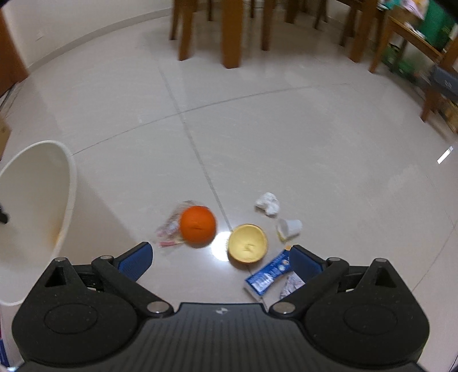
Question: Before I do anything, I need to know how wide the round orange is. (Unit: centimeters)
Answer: 7.2

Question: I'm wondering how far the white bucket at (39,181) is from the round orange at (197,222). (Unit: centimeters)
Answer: 31.6

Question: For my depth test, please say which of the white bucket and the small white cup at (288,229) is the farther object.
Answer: small white cup

